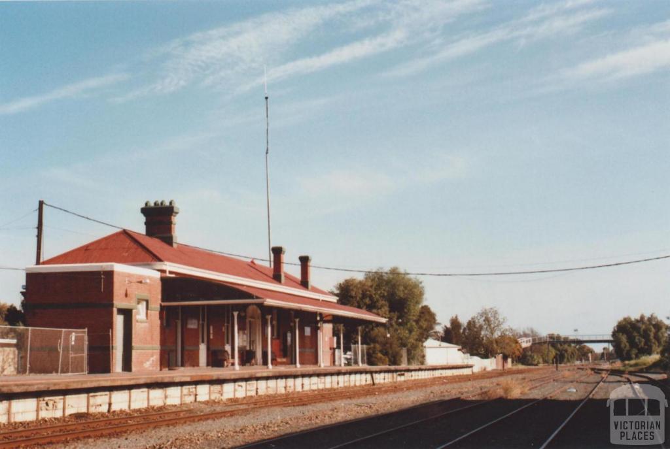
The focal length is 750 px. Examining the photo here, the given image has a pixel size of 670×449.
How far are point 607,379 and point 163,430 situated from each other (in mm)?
34682

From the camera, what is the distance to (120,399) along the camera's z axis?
19188 mm

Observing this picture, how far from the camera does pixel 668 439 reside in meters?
13.1

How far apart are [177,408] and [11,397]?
5498 millimetres

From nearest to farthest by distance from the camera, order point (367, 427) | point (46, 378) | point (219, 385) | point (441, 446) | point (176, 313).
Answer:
point (441, 446) → point (367, 427) → point (46, 378) → point (219, 385) → point (176, 313)

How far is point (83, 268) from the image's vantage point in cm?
2545

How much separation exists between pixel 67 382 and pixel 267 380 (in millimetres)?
11334

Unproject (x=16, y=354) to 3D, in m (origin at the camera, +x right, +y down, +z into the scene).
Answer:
(-9.25, 3.78, 21.66)

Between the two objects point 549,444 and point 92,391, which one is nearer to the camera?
point 549,444

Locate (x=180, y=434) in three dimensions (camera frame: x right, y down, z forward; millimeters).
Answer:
(-3049, 4151, 14688)

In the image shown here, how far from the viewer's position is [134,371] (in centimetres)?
2572

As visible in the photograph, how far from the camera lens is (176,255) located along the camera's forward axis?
31.4 m

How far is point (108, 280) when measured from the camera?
82.8 ft

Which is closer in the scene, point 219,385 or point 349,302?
point 219,385

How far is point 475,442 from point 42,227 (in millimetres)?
23698

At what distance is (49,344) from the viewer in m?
22.2

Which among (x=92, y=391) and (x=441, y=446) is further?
(x=92, y=391)

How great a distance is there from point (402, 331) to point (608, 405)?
4146cm

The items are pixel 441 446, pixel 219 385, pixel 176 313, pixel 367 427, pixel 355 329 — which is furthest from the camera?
pixel 355 329

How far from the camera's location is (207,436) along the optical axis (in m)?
14.3

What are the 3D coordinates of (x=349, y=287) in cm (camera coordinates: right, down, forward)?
(123, 524, 6216)

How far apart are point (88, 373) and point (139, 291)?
351 cm

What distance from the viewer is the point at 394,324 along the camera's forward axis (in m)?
63.8
